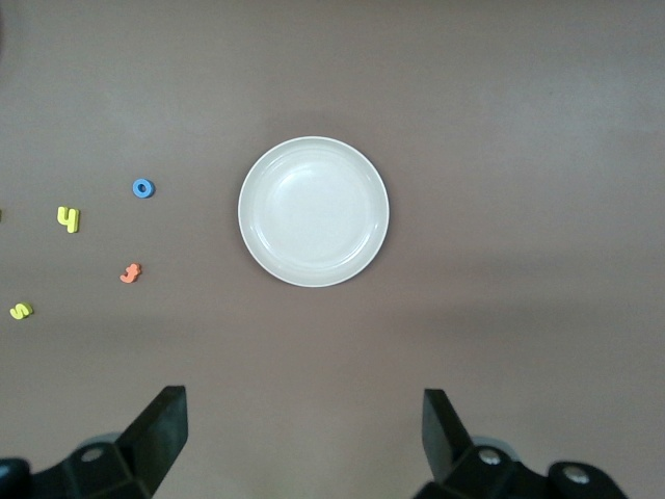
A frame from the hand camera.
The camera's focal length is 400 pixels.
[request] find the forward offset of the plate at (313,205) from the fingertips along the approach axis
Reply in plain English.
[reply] I'd say 395 mm.
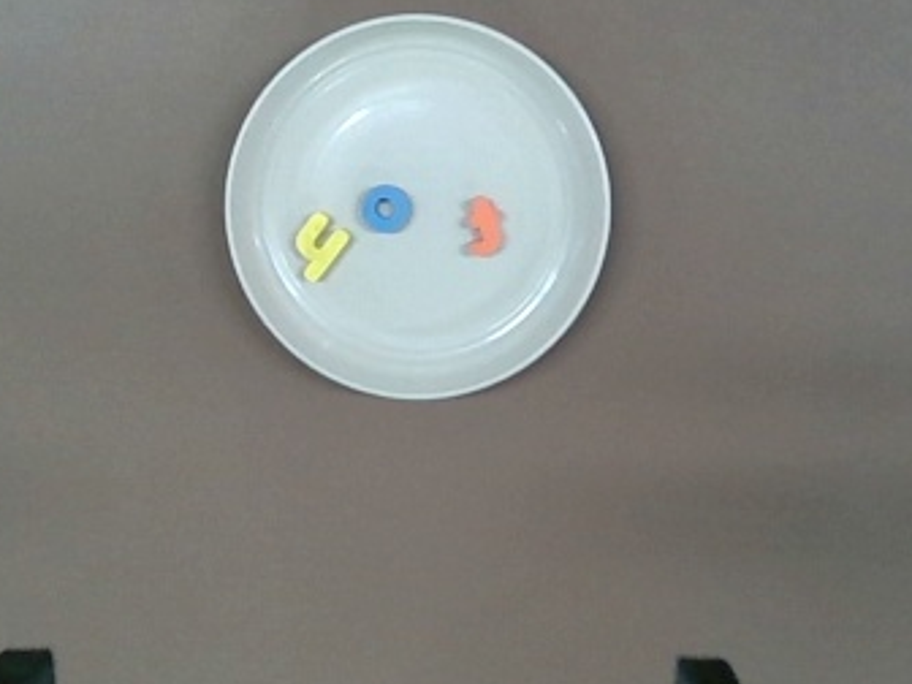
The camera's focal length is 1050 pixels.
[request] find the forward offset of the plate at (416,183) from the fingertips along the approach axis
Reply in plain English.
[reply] I'd say 405 mm.
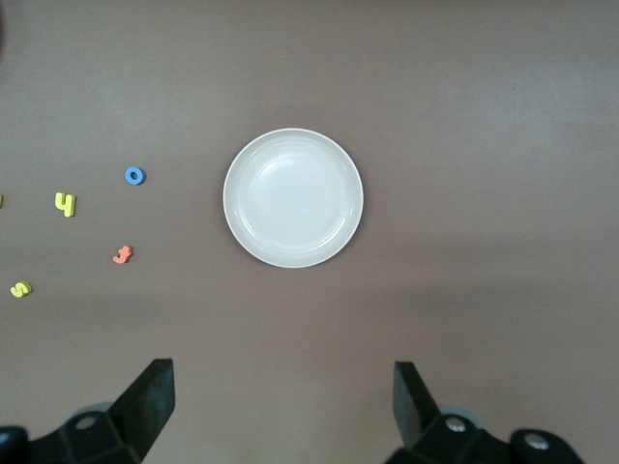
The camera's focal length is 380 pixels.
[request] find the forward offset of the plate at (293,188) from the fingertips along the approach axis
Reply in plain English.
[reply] I'd say 395 mm.
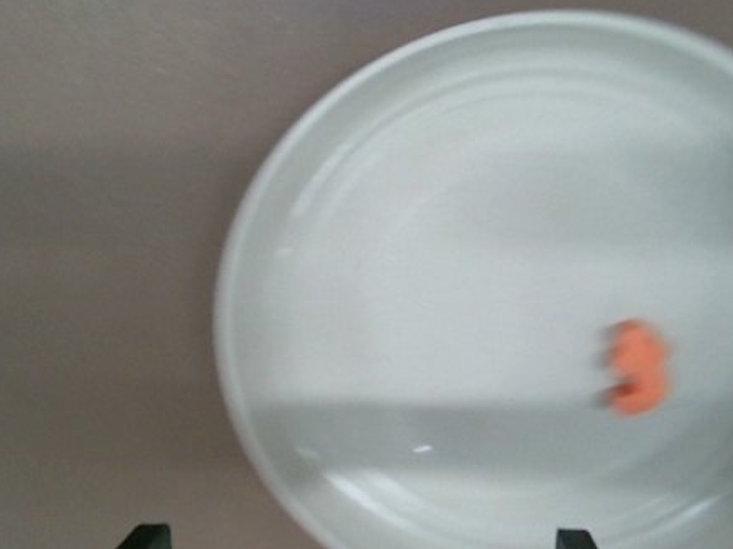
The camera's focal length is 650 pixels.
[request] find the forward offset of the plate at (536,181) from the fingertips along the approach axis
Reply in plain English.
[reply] I'd say 47 mm.
